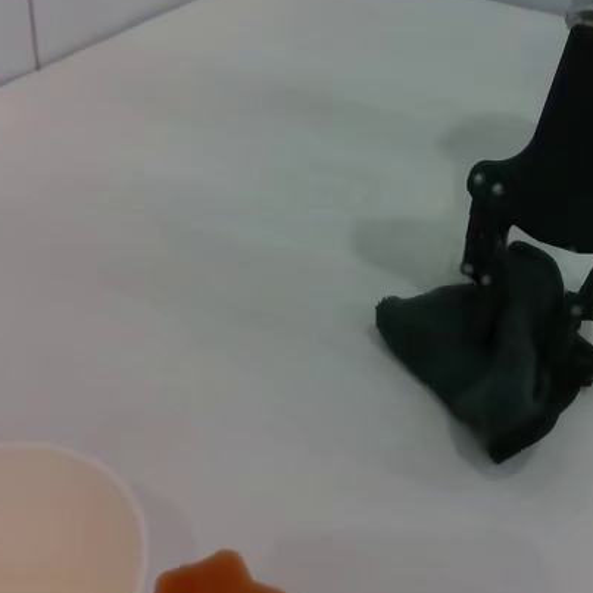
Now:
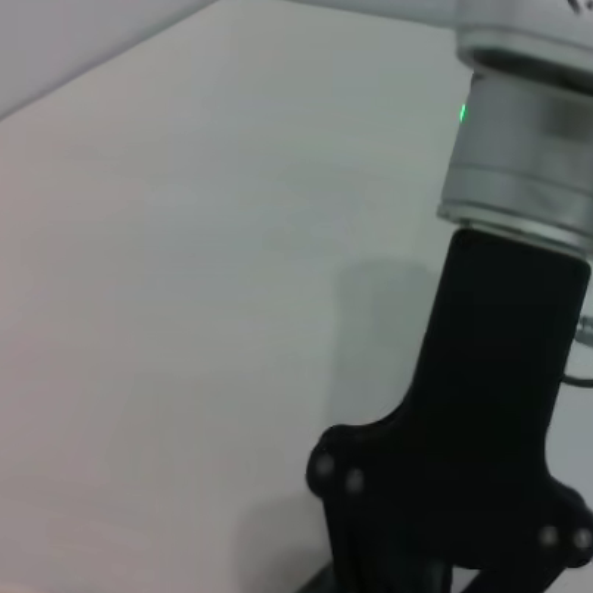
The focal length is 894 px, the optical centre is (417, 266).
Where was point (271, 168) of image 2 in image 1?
[323, 122]
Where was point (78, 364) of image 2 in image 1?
[129, 283]
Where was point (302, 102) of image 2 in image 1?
[357, 63]
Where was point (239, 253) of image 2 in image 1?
[287, 197]
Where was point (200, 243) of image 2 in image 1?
[251, 184]
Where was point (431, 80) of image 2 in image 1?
[486, 52]
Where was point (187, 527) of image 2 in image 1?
[224, 437]
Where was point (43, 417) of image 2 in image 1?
[94, 327]
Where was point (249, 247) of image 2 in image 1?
[297, 192]
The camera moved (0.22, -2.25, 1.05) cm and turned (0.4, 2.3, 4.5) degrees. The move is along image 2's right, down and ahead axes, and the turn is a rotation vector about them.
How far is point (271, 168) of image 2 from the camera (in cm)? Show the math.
Match in image 1: (323, 122)
Lens distortion: small
Without the rotation = (323, 122) rotated by (-0.4, -2.3, -4.5) degrees = (276, 137)
Shift in y = 137 - 168 = -31 px
Pixels from centre = 137 - 266 = -129 px
Depth = (focal length · move down - pixels from centre · move ahead) / shift = (894 · (-2.25) - (-129) · 1.05) / (-31) = (-2011.5 - (-135.45)) / (-31) = -1876.05 / (-31) = 60.5 cm
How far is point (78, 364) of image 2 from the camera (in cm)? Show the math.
Match in image 1: (129, 283)
Lens distortion: small
Without the rotation = (129, 283) rotated by (-0.4, -2.3, -4.5) degrees = (91, 314)
Shift in y = 314 - 364 = -50 px
Pixels from centre = 314 - 266 = 48 px
Depth = (focal length · move down - pixels from centre · move ahead) / shift = (894 · (-2.25) - 48 · 1.05) / (-50) = (-2011.5 - 50.4) / (-50) = -2061.9 / (-50) = 41.2 cm
